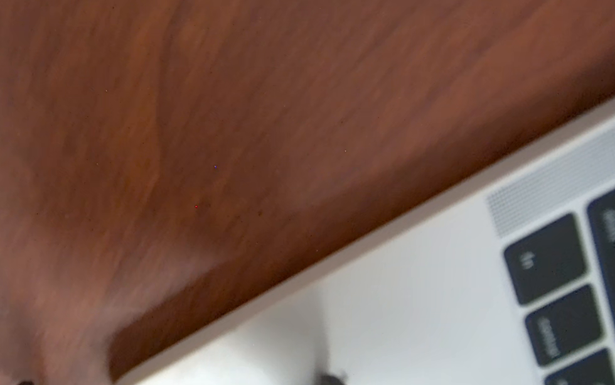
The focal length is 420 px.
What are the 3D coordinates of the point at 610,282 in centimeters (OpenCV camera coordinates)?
(6.6, 1.8, 12.5)

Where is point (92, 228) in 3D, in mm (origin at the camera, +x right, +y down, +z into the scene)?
(-46, 8, 83)

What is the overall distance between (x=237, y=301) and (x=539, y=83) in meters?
0.08

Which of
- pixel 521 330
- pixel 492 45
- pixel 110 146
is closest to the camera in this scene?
pixel 110 146

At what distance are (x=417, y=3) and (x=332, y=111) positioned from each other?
0.082 ft

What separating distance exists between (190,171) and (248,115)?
1.6 centimetres

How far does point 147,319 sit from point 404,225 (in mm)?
62

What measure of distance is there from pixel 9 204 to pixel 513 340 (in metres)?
0.12

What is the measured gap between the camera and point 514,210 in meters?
0.11

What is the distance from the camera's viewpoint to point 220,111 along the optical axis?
0.08 metres

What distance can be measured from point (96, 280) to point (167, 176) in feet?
0.09

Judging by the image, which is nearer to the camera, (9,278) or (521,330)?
(9,278)

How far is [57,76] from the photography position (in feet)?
0.23

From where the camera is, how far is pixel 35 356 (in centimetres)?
8.9

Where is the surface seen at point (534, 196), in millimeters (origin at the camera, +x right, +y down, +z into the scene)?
(46, 0, 111)

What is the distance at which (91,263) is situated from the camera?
86mm

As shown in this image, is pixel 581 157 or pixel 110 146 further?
pixel 581 157

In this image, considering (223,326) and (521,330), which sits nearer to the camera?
(223,326)

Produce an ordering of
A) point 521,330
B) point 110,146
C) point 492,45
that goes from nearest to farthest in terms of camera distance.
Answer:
point 110,146 < point 492,45 < point 521,330

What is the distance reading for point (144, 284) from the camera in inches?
3.62

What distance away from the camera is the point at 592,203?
115mm

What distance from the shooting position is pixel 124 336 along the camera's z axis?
95mm

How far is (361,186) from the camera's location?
0.10 meters
